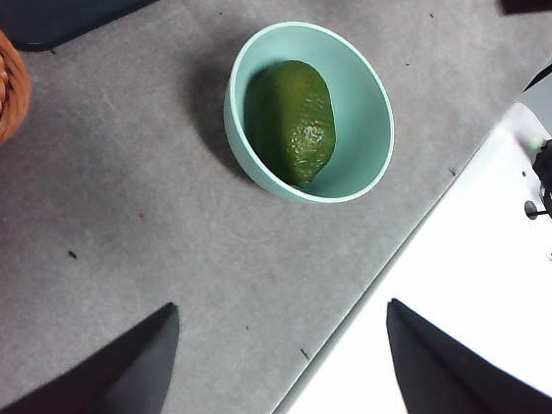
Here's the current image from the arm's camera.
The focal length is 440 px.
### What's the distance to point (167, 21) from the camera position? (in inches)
The camera is 12.2 inches from point (167, 21).

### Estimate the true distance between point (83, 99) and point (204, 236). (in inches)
That's roughly 4.4 inches.

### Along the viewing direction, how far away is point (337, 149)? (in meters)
About 0.332 meters from the camera.

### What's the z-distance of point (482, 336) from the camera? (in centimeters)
It's 38.1 centimeters away.

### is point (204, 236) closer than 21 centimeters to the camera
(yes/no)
No

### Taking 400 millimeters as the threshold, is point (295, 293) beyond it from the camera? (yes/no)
No

